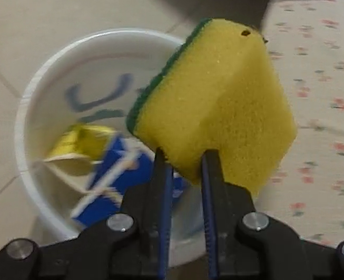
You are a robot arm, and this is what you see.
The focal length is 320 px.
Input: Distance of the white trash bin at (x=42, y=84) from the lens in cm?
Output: 22.4 centimeters
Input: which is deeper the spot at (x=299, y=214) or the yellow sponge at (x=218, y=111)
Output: the spot at (x=299, y=214)
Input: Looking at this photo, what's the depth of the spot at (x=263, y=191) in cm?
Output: 23.0 centimeters
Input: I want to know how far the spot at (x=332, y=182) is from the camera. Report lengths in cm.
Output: 23.6 centimeters
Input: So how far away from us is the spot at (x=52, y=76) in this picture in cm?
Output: 23.3 centimeters
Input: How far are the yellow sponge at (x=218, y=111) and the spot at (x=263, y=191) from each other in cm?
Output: 11.5 centimeters
